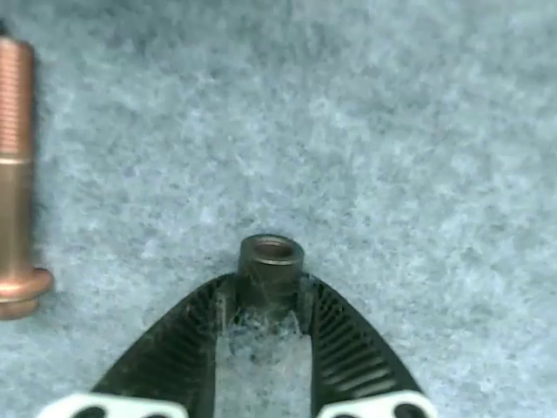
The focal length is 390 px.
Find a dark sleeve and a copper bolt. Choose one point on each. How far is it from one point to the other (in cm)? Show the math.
Dark sleeve: pixel (271, 254), depth: about 10.3 cm
Copper bolt: pixel (16, 174), depth: about 10.0 cm
Difference in the image plane: about 6.8 cm
Depth difference = 10.3 - 10.0 = 0.3 cm
Distance = sqrt(difference in the image plane^2 + depth difference^2) = sqrt(6.8^2 + 0.3^2) = 6.8 cm
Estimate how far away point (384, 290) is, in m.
0.12
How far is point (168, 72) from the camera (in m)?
0.10
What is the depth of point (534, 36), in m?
0.09
